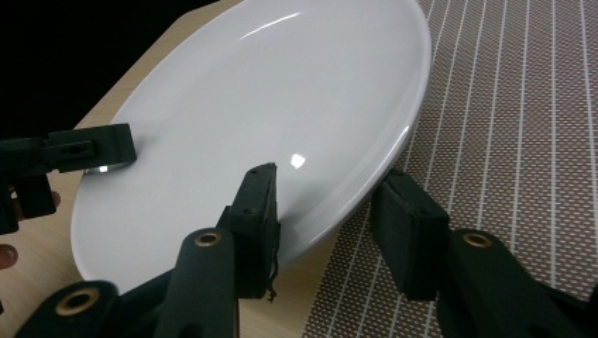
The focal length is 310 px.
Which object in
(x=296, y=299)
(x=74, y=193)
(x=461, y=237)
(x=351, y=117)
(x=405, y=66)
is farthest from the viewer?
(x=74, y=193)

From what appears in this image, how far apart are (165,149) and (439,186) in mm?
163

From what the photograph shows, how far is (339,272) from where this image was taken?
0.495 ft

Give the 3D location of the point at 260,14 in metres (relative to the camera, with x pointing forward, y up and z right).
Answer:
(0.212, 0.107, -0.027)

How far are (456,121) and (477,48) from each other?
6.5cm

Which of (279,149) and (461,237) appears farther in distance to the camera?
(279,149)

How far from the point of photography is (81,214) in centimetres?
16.6

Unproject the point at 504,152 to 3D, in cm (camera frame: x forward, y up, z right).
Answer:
(14.9, 0.8, 10.1)

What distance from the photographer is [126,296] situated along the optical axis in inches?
2.37

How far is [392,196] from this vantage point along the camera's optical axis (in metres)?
0.079

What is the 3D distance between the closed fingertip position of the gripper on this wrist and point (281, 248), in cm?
3.4

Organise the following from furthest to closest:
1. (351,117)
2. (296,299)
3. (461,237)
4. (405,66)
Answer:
(296,299), (351,117), (405,66), (461,237)

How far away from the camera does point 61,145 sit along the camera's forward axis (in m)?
0.166

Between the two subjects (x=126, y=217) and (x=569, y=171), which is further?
(x=126, y=217)

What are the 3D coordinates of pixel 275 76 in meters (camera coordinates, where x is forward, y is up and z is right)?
(0.189, 0.057, -0.014)

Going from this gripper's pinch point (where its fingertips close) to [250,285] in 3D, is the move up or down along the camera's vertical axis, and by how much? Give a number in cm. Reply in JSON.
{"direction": "down", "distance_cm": 2.2}

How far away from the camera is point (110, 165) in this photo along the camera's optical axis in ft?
0.631

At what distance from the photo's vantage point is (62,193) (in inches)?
14.00

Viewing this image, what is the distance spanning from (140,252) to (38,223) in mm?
289

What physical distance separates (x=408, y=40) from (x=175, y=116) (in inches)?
6.19

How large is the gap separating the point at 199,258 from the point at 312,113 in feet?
0.369

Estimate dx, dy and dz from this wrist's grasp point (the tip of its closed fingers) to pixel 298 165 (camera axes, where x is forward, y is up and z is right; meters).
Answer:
(0.027, 0.008, -0.009)

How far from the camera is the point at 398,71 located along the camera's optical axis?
116 mm

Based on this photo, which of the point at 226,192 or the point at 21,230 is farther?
the point at 21,230

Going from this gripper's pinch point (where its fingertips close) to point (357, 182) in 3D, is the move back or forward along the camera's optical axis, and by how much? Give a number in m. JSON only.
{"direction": "back", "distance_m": 0.023}

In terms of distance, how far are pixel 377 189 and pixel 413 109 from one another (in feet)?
0.082

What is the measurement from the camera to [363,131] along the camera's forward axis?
0.117 meters
